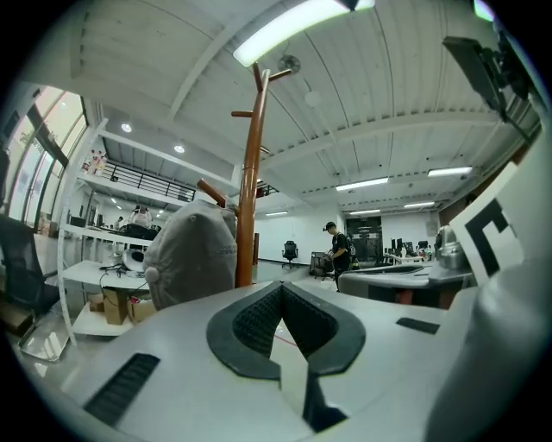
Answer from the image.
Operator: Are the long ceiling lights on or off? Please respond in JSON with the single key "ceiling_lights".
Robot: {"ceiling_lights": "on"}
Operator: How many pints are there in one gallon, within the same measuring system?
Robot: There are eight pints in one gallon.
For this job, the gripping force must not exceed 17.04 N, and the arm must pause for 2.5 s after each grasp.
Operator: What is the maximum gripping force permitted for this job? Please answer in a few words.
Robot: 17.04 N
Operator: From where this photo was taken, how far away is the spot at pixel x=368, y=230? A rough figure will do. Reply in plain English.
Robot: The spot at pixel x=368, y=230 sits 5.0 m from the camera.
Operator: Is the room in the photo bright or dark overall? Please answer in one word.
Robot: Bright
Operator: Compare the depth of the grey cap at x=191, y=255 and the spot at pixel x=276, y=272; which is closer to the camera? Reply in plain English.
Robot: In this photo, of the grey cap at x=191, y=255 and the spot at pixel x=276, y=272, the one closer to the camera is the grey cap at x=191, y=255.
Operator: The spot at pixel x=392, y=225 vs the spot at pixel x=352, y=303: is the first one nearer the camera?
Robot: no
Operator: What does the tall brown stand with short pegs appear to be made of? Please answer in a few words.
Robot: Brown wood
